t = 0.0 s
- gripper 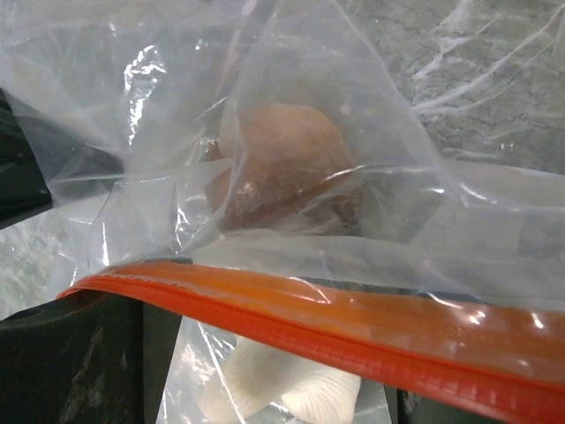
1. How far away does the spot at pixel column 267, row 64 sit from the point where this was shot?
About 16.8 cm
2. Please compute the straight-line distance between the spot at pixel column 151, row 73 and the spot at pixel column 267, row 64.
About 8.0 cm
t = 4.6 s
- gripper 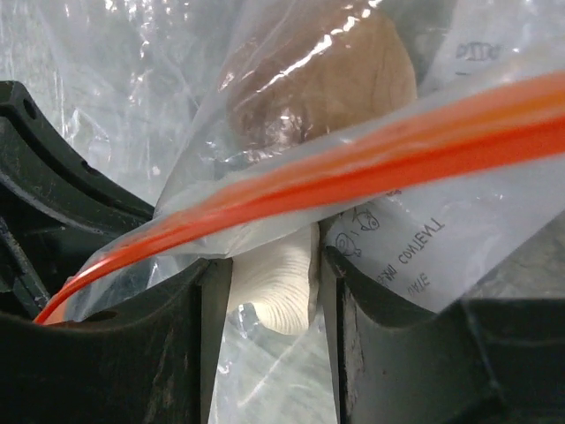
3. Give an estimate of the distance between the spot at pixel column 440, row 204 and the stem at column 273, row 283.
About 7.0 cm
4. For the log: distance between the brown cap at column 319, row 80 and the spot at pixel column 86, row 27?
About 21.6 cm
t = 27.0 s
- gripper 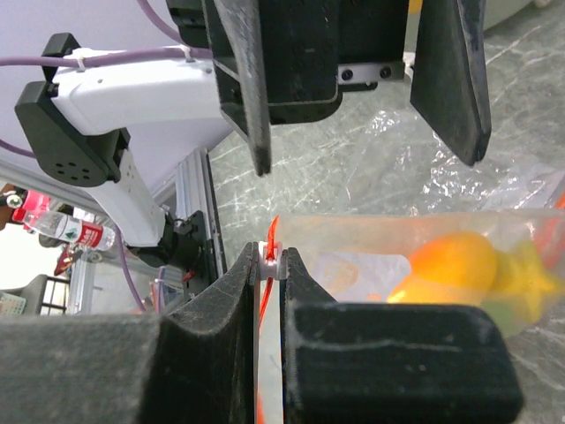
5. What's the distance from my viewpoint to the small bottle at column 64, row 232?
About 85.9 cm
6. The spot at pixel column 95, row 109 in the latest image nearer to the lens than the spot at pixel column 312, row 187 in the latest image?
Yep
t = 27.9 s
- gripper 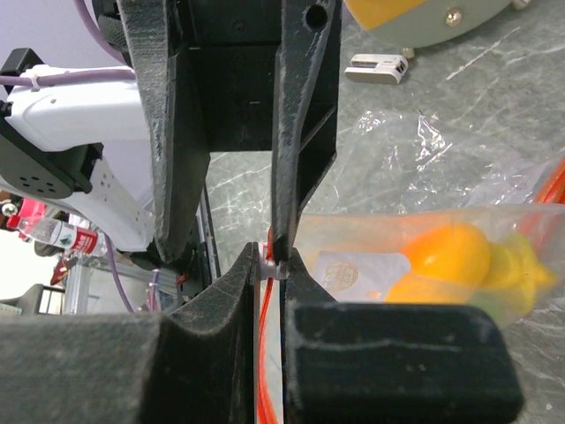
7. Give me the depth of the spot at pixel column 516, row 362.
About 32.7 cm
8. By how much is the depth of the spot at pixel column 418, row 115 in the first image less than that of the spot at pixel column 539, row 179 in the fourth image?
23.4 cm
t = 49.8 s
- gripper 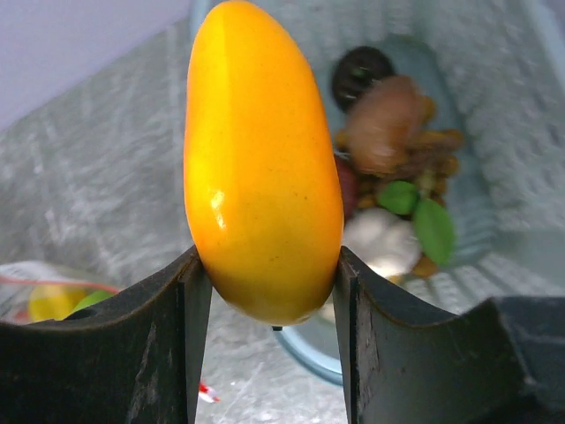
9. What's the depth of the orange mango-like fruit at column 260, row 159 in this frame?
About 11.1 cm
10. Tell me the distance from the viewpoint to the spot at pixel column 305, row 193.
About 11.5 cm
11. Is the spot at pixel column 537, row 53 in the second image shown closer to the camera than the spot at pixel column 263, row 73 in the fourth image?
Yep
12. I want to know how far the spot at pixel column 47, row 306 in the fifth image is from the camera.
About 43.1 cm
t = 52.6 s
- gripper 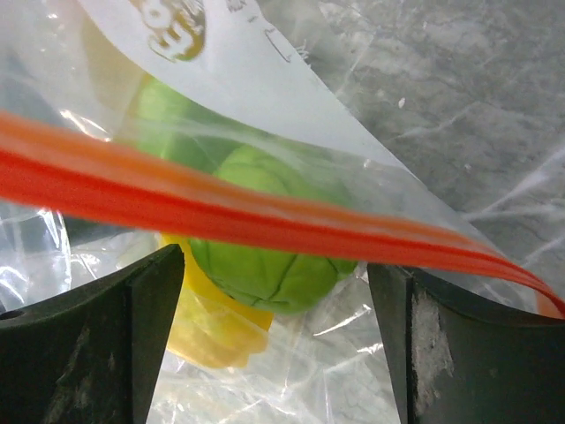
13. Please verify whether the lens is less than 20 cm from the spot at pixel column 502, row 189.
Yep
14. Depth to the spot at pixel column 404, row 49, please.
About 13.1 cm
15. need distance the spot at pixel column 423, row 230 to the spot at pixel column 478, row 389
About 7.6 cm
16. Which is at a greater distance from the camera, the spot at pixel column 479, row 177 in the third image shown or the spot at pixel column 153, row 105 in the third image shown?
The spot at pixel column 479, row 177 in the third image shown
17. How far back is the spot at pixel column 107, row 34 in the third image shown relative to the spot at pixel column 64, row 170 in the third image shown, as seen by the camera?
About 25.6 cm
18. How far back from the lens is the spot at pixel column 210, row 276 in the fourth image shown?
About 64.7 cm
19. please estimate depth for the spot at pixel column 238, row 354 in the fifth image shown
About 40.0 cm
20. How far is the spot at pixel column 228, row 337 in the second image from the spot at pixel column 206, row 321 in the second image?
About 12.4 cm
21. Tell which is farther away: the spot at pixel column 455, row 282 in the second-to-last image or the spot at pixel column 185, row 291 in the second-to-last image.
The spot at pixel column 455, row 282 in the second-to-last image
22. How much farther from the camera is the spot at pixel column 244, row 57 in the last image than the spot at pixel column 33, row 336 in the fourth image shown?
13.3 cm
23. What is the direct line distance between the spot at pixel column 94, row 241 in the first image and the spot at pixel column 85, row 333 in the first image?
About 20.5 cm
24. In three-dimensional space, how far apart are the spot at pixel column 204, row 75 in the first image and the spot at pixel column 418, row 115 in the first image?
About 11.4 cm
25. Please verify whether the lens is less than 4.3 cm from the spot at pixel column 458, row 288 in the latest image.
Nope
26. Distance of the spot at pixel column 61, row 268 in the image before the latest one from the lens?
About 48.6 cm
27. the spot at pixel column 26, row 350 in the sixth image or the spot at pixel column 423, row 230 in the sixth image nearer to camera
The spot at pixel column 26, row 350 in the sixth image
